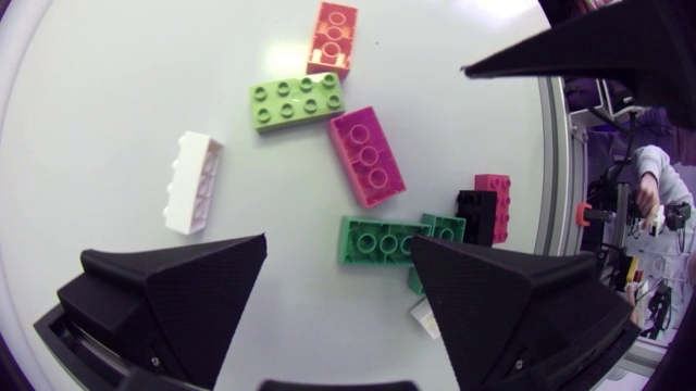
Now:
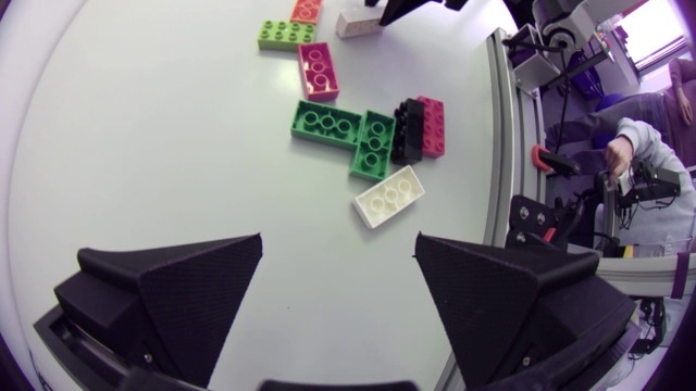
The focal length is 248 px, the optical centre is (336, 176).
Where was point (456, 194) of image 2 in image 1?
hidden
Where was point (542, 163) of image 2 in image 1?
[584, 222]
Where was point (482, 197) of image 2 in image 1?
hidden
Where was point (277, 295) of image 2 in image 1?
out of view
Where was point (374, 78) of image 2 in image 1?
[433, 150]
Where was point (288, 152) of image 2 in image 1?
[336, 276]
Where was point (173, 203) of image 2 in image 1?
hidden
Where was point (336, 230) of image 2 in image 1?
[394, 339]
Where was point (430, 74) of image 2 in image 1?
[491, 128]
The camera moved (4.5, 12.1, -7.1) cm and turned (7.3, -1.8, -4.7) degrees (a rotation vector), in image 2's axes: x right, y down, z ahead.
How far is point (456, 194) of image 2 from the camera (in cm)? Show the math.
In image 1: hidden, so can't triangulate
Estimated depth ~ 25.8 cm
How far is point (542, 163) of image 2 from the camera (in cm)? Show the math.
In image 1: (584, 222)
Lens distortion: too large to triangulate
Estimated depth ~ 23.3 cm
